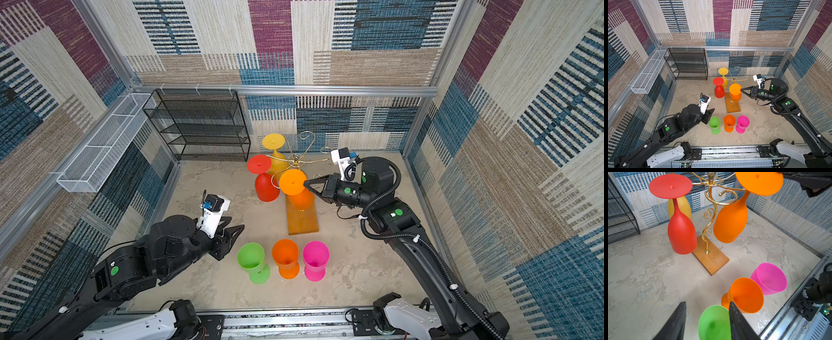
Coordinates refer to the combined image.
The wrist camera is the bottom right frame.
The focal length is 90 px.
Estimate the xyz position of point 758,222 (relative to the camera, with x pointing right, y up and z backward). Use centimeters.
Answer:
(26.8, 22.9, -71.4)

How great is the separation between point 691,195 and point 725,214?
543 millimetres

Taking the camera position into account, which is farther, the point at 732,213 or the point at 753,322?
the point at 753,322

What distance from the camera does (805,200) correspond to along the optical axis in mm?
583

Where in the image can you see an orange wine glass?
(730, 221)

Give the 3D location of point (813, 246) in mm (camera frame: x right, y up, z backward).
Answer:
(550, 56, -651)

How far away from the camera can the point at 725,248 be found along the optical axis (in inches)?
21.44

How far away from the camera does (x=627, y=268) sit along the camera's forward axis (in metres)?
0.388

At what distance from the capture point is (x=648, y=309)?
32.8 centimetres

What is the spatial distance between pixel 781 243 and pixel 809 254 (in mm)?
145

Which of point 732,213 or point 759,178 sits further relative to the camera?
point 732,213

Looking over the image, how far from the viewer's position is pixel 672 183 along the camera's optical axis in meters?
0.161

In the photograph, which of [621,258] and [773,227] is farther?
[773,227]

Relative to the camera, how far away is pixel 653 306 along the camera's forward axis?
337 millimetres

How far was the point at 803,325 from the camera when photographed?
40.8cm

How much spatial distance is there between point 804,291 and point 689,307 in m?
0.488

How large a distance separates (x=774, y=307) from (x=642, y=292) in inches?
21.43

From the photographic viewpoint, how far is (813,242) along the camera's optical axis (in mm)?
643
